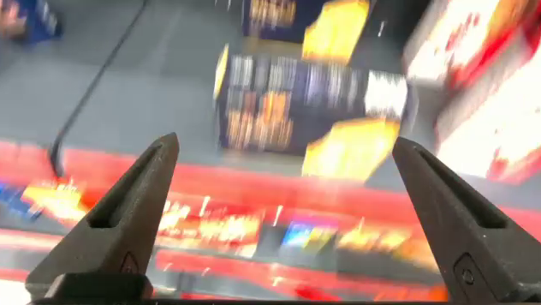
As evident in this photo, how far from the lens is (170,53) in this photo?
14.11 inches

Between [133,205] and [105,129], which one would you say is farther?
[105,129]

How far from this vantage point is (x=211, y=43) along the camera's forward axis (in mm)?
373

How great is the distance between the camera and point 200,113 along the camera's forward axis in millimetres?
314

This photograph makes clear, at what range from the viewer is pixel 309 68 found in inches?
10.27

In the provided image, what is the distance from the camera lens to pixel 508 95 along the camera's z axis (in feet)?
0.73

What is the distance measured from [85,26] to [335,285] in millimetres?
612

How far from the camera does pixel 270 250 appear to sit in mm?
580

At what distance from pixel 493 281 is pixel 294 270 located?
1.803 feet

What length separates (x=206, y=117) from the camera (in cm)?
31.0

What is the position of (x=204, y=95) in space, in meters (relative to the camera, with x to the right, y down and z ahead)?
(-0.077, -0.066, 0.329)

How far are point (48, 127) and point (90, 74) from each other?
3.21 inches

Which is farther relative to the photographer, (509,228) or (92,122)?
(92,122)

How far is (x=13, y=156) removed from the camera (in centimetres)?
26.9

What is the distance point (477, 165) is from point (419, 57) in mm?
133

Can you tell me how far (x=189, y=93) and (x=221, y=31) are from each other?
0.11 metres

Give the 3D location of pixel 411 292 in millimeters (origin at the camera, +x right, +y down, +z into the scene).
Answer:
(289, 288, 579)

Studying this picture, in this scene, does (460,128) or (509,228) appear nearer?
(509,228)

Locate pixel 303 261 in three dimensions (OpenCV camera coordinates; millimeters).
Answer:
(67, 223, 576)

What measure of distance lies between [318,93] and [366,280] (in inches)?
18.60

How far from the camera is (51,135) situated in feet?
0.92
